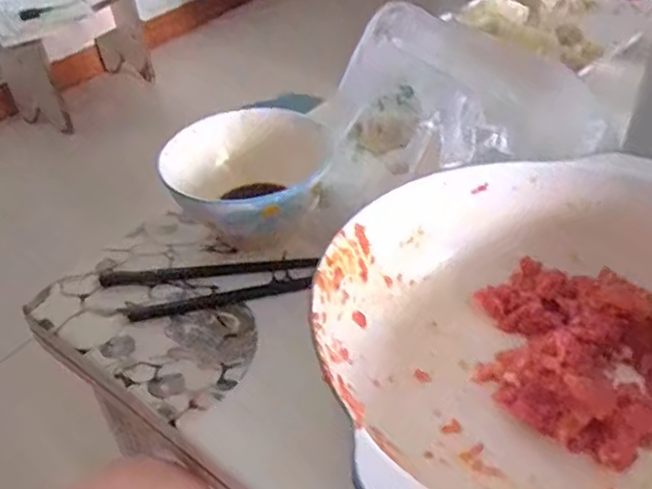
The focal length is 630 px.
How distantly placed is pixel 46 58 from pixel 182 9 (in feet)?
2.13

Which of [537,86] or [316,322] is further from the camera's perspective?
[537,86]

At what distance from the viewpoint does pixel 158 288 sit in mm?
413

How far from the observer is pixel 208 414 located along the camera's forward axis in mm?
339

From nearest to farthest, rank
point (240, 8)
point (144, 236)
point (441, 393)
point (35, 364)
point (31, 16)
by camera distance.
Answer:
point (441, 393) < point (144, 236) < point (35, 364) < point (31, 16) < point (240, 8)

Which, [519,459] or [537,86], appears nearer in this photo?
[519,459]

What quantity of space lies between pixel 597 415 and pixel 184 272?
257mm

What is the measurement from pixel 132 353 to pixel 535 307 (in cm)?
23.1

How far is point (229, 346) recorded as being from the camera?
37.4 centimetres

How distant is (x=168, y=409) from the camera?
342 millimetres

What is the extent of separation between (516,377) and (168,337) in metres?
0.20

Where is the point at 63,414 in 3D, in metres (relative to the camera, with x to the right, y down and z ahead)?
(-0.468, 0.302, 1.105)

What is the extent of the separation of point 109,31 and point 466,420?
164.7 centimetres

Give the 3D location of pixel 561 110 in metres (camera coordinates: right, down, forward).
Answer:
(0.162, -0.093, 0.449)

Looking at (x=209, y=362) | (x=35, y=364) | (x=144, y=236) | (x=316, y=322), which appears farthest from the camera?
(x=35, y=364)

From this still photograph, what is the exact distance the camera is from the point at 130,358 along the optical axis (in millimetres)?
370

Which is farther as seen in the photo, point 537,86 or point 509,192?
point 537,86

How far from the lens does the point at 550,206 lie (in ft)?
1.23

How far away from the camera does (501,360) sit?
331mm

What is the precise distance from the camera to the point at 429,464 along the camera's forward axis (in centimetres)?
29.6

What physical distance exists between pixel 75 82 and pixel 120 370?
5.042 feet

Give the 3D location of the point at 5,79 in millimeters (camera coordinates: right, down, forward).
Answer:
(-778, -400, 1495)

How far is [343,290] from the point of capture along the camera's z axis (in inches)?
12.98
